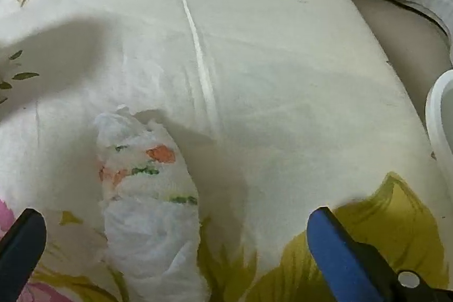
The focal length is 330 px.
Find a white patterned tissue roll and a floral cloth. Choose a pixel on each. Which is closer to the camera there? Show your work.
White patterned tissue roll: pixel (150, 198), depth ≈ 11.1 cm
Floral cloth: pixel (188, 20), depth ≈ 18.7 cm
Compare the depths: 11.1 < 18.7
Closer to the camera: white patterned tissue roll
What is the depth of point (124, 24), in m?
0.190
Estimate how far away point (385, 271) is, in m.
0.068
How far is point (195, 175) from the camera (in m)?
0.142
